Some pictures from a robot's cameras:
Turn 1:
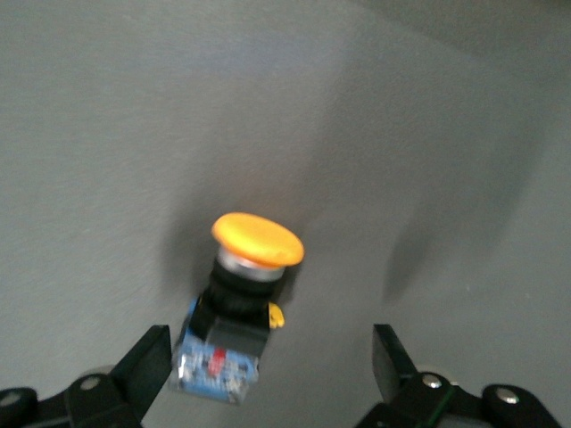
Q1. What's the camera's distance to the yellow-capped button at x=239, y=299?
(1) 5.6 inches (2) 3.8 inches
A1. 1

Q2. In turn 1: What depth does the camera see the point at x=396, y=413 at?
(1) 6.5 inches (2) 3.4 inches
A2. 2

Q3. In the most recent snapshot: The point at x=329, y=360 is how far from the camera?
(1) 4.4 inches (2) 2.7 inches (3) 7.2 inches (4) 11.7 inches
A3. 3

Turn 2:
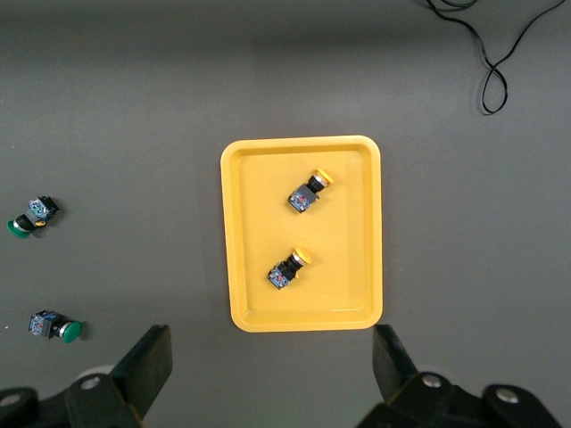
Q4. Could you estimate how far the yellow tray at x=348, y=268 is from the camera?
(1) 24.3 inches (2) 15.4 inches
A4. 1

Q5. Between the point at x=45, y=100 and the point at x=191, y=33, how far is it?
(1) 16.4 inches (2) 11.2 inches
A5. 2

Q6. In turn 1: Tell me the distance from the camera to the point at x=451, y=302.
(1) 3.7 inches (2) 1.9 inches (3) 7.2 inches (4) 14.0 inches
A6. 3

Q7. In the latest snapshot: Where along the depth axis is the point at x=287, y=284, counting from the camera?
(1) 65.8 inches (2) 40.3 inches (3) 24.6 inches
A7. 3

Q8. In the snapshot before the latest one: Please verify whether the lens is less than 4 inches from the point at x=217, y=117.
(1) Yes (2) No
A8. 2

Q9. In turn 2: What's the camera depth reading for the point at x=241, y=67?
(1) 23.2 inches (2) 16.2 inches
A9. 1

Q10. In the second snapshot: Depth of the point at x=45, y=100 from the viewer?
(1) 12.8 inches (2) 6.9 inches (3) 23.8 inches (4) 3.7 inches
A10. 3

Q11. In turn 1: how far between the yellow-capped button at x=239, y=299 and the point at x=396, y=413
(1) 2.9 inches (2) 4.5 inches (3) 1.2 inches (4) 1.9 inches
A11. 1

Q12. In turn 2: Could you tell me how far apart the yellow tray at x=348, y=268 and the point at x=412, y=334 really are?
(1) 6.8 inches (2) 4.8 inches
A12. 1

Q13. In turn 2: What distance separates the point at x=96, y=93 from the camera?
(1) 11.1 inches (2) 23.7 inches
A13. 2

